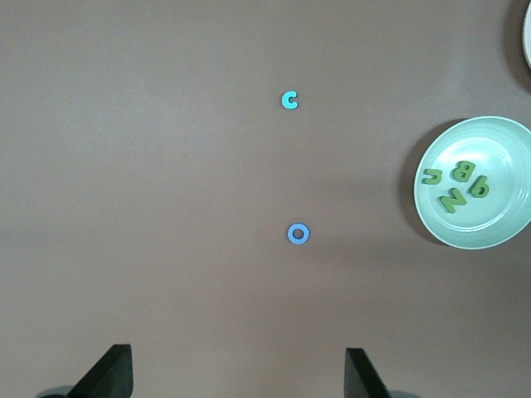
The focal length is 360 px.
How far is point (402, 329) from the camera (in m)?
0.612
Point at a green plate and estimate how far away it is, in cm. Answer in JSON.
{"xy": [481, 173], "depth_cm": 55.1}
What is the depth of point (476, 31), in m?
0.516
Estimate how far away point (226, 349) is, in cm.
62.2
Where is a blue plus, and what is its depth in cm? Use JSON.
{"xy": [291, 105], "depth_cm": 53.2}
